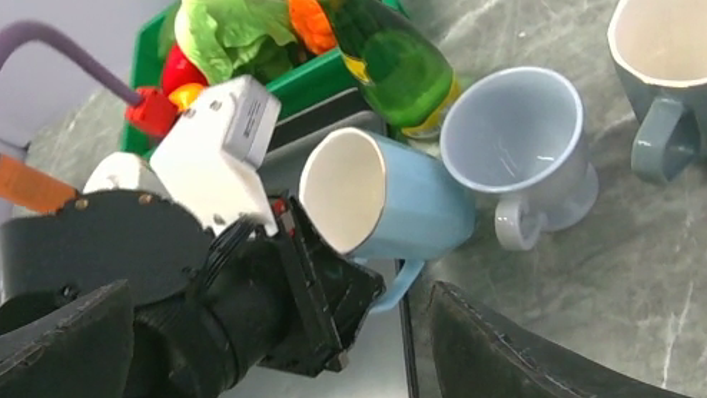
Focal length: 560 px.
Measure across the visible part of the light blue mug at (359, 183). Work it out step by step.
True size ~ 10.6 cm
Edge pixels: (322, 142), (427, 259)
Apparent size = sqrt((427 - 322)**2 + (259 - 142)**2) = 157 px
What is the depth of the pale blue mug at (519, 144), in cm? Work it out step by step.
True size ~ 11.7 cm
Edge pixels: (483, 79), (566, 227)
Apparent size = sqrt((566 - 483)**2 + (227 - 79)**2) = 170 px
Distance from the camera = focal length * true size / apparent size = 560 * 11.7 / 170 = 38.5 cm
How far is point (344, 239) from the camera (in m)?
0.358
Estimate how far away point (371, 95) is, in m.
0.433
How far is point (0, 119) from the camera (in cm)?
98.8
